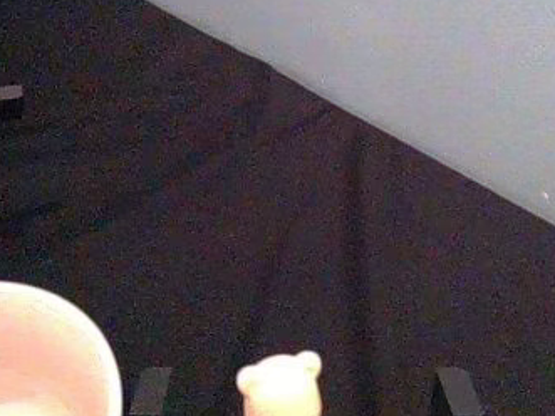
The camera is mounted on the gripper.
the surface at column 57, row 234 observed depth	40.8 centimeters
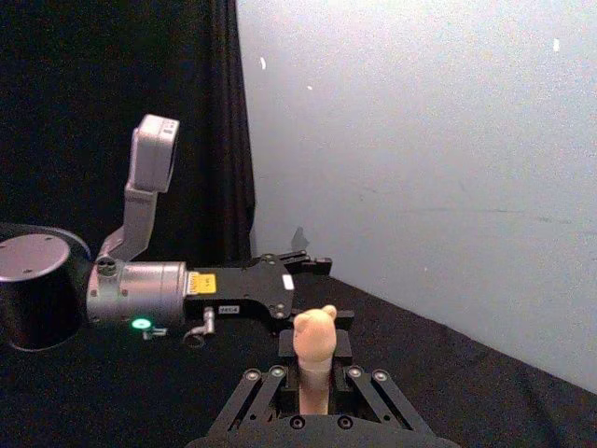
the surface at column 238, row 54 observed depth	91.5 centimeters
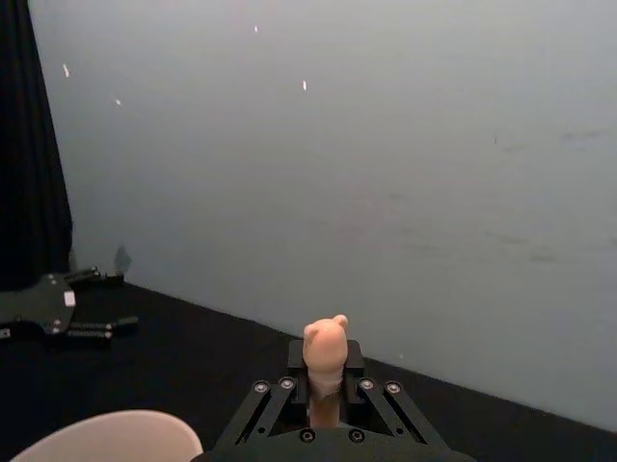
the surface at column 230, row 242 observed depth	62.6 centimeters
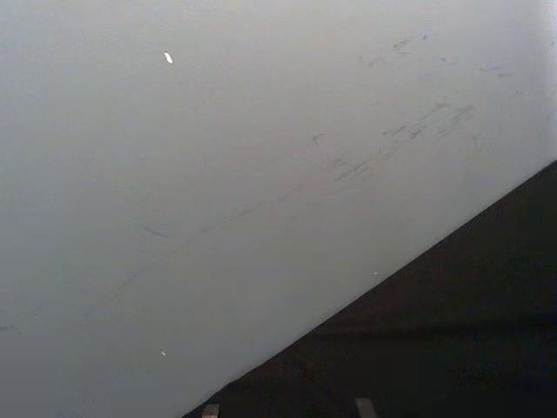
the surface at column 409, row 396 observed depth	31.9 centimeters
